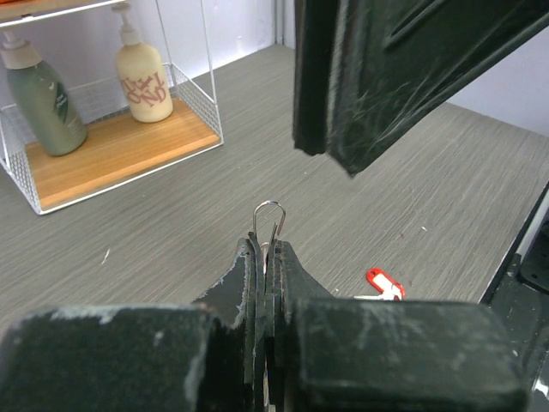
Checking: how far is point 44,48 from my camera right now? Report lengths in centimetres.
Approximately 53.8 cm.
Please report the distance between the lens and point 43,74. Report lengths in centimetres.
Approximately 48.0 cm.
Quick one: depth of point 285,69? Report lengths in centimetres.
Approximately 79.3 cm.
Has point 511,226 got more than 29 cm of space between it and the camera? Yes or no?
Yes.
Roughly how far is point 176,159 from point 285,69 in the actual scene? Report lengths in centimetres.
Approximately 39.1 cm.
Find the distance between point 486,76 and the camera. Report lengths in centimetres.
Approximately 63.3 cm.
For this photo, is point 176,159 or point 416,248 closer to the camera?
Point 416,248.
